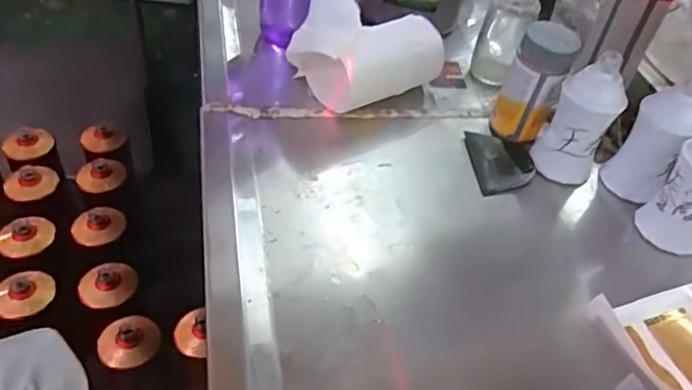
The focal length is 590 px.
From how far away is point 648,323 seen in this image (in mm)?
353

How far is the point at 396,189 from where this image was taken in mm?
520

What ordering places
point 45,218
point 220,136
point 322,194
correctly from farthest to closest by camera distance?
point 45,218 > point 220,136 > point 322,194

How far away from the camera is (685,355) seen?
1.135 feet

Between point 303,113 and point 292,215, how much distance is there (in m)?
0.142

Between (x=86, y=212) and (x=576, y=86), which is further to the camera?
(x=86, y=212)

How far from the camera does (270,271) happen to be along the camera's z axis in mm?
436

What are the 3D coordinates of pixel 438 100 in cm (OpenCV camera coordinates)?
(9.9, -10.1, 63.2)

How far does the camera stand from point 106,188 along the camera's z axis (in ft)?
3.426

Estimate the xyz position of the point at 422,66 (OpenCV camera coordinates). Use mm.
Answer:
(78, -131, 604)

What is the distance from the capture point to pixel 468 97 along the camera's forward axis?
64.2 centimetres

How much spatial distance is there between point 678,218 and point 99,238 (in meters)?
0.856

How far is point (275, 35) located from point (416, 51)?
16.8 cm

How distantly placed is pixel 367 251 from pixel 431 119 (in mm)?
200

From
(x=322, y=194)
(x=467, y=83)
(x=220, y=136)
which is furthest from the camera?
(x=467, y=83)

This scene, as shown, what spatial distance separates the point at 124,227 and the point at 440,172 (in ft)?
2.170

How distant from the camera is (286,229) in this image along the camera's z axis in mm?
461

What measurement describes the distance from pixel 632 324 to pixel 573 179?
0.745ft

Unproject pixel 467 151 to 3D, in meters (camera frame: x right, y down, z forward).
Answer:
(0.120, -0.042, 0.575)

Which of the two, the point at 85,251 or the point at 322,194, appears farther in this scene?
the point at 85,251

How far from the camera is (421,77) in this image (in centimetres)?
61.4

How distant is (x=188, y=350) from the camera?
83.5 cm

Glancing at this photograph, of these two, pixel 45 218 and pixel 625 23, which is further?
pixel 45 218
